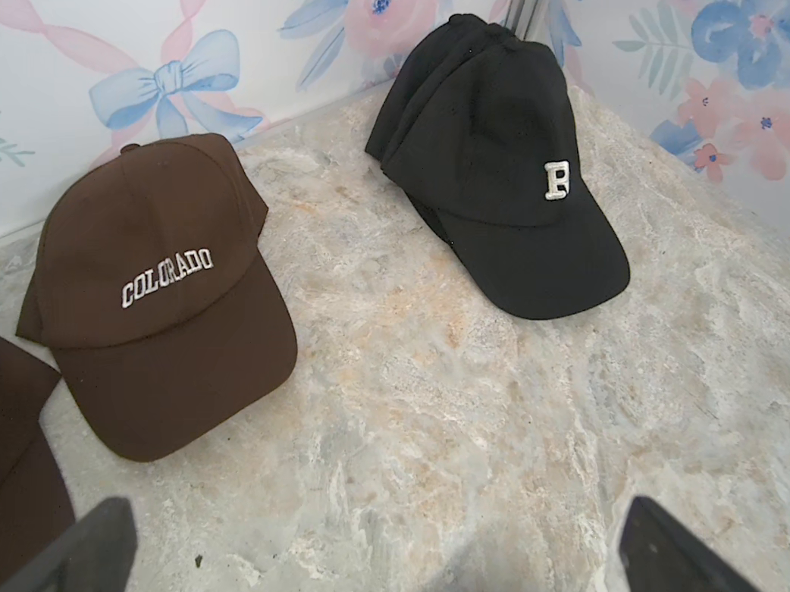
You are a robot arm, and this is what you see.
1. Relative to the photo, should the black cap @ [484, 164] be pushed down or up so it arrives at the brown cap @ [155, 309]? Answer in JSON.
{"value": "down"}
2. Quick check: is the black cap @ [484, 164] left or right of the hand in the frame? Answer in JSON.
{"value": "right"}
3. If the robot moves its gripper to the left, does the gripper head toward the brown cap @ [155, 309]? Answer in JSON.
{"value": true}
